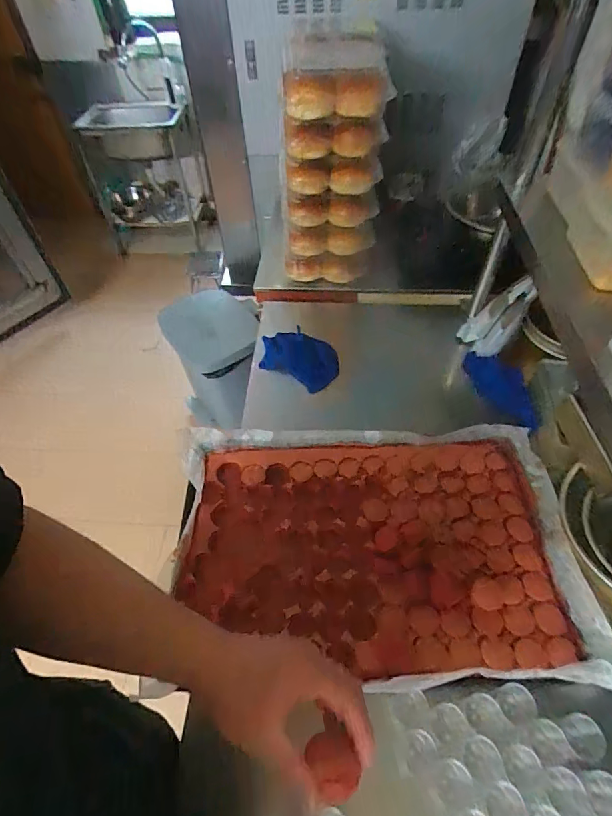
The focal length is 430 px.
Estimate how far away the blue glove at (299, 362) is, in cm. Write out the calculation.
Edges: (262, 338), (338, 376)
Real size ≈ 19.8 cm
Size in pixels = √((338 − 262)² + (376 − 338)²) = 85 px
Distance = focal length × real size ÷ size in pixels = 430 × 19.8 ÷ 85 = 100.2 cm
